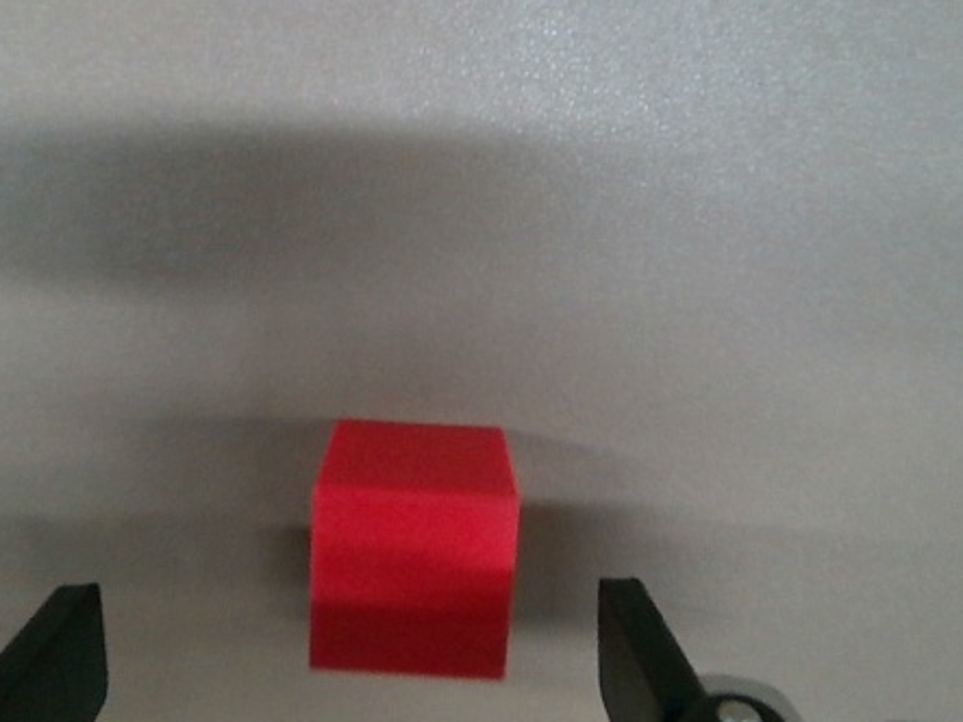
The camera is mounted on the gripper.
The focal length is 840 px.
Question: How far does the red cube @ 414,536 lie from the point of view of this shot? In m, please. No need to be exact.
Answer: 0.14 m

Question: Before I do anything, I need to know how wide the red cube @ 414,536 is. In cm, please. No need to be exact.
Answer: 3 cm

